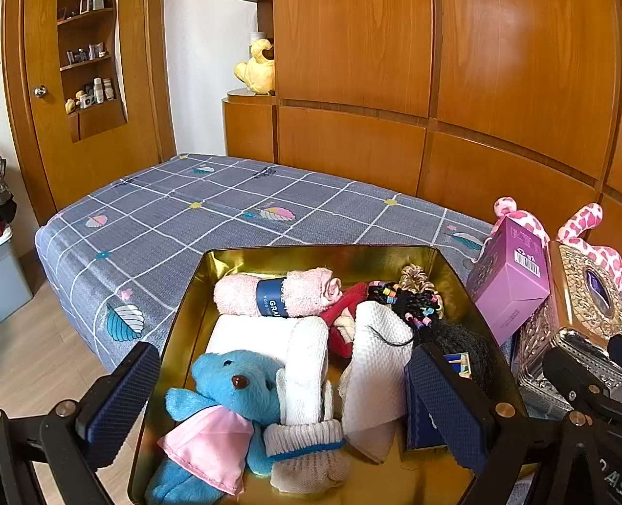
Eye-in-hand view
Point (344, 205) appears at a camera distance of 55.1 cm.
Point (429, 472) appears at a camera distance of 17.6 cm.
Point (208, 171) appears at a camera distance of 71.7 cm.
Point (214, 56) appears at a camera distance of 131.8 cm.
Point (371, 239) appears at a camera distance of 45.1 cm.
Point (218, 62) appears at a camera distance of 132.3 cm.
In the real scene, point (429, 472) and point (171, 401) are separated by 20.5 cm, point to point.
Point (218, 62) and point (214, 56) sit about 5.4 cm from each other.
